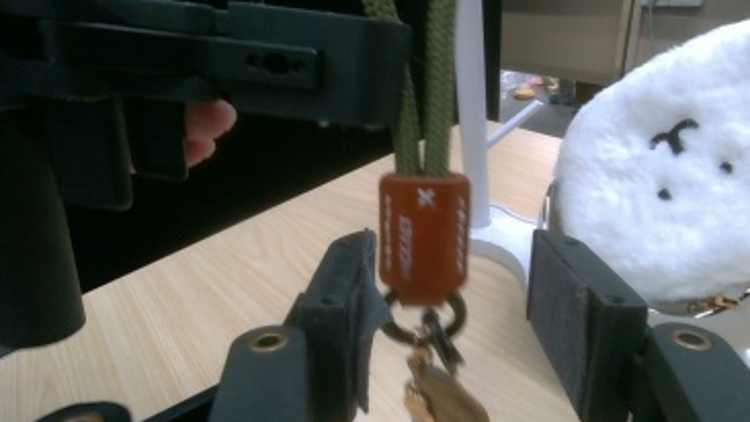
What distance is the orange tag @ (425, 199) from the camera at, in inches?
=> around 4.5 inches
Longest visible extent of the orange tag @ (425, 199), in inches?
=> around 1.4 inches
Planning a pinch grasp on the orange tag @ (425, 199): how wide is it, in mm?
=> around 23 millimetres
